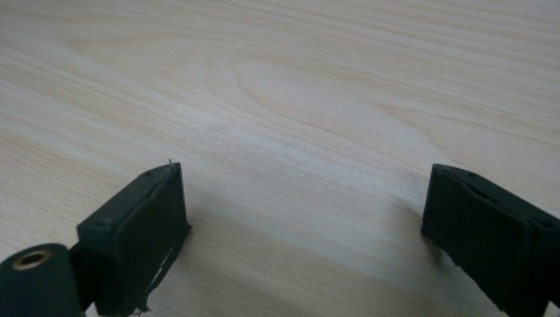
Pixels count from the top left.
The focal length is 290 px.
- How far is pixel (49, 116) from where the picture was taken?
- 4.9 in.
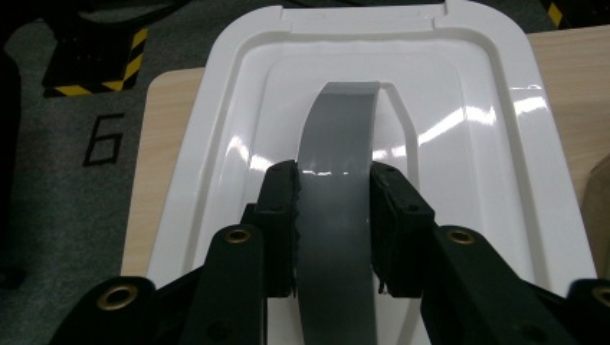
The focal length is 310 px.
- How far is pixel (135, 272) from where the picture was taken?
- 9.8 in.
